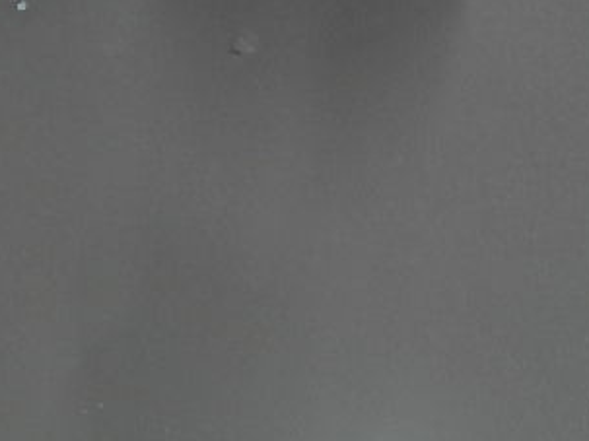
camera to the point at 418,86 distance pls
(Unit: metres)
0.21 metres

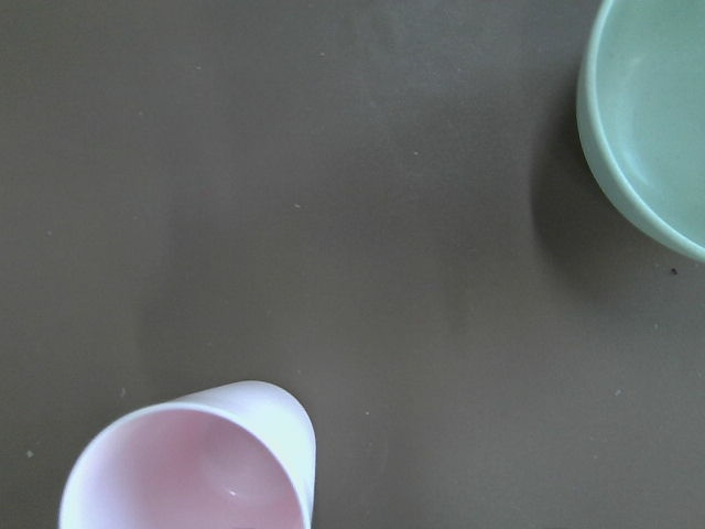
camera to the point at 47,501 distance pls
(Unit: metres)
0.24 metres

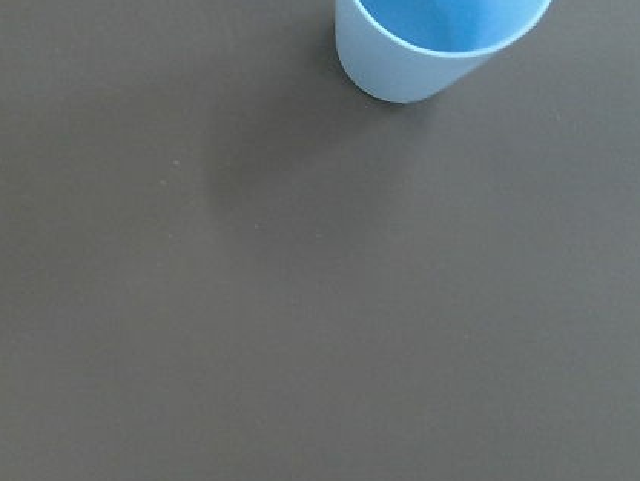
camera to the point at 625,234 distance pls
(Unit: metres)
0.33 metres

